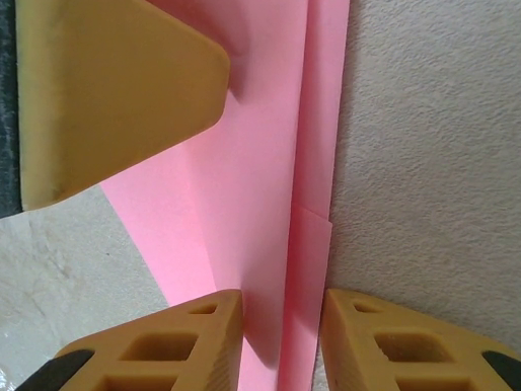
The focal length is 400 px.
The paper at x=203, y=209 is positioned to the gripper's left.
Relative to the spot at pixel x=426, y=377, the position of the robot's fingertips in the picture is higher.
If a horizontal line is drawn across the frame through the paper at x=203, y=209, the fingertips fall below it.
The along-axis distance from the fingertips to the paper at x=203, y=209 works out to 2.0 centimetres.
